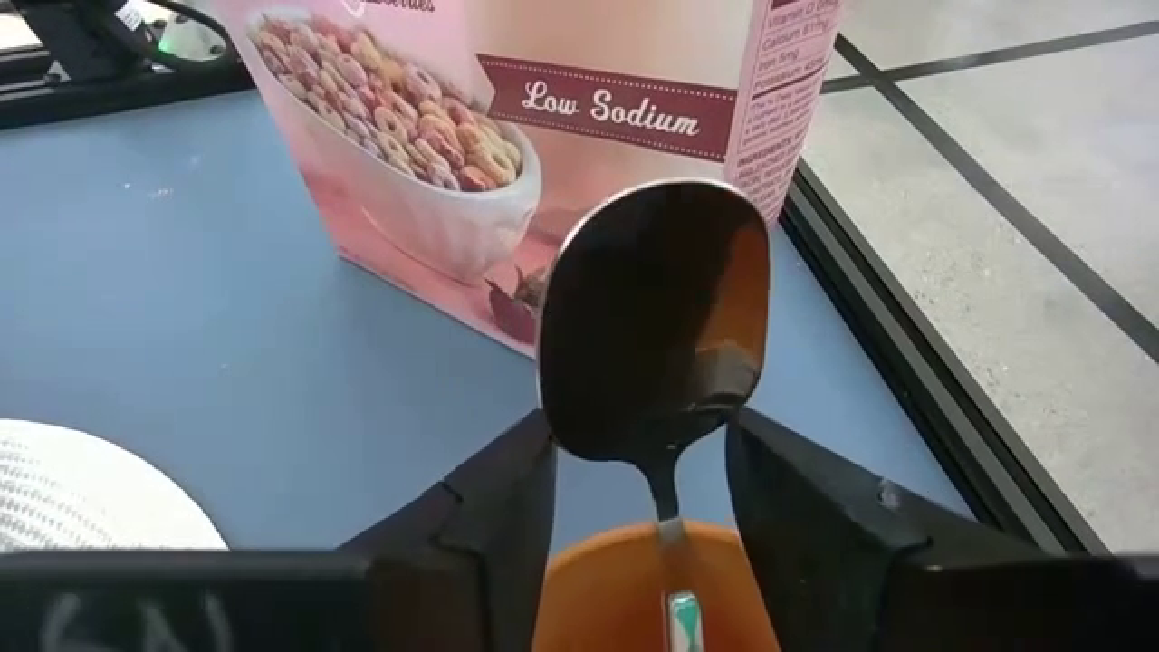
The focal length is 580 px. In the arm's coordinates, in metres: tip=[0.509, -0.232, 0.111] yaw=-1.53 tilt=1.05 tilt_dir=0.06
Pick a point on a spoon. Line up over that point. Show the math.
Spoon: pixel (656, 335)
Going straight down, the gripper lands at: (635, 428)
Error right in the picture ≈ 0.004 m
Error up in the picture ≈ 0.010 m
Picture right, in the arm's axes = (cos(yaw), sin(yaw)) = (cos(-1.53), sin(-1.53)) = (0.041, -0.999)
Picture up, in the arm's axes = (-sin(yaw), cos(yaw)) = (0.999, 0.041)
Move = error right × picture right + error up × picture up = 0.004 × (0.041, -0.999) + 0.010 × (0.999, 0.041) = (0.010, -0.004) m
Target = tip + move = (0.509, -0.232) + (0.010, -0.004) = (0.519, -0.236) m
Length of the move = √(0.010² + (-0.004)²) = 0.011 m
Lined up before moving (within 0.02 m)? 0.011 < 0.02, so yes
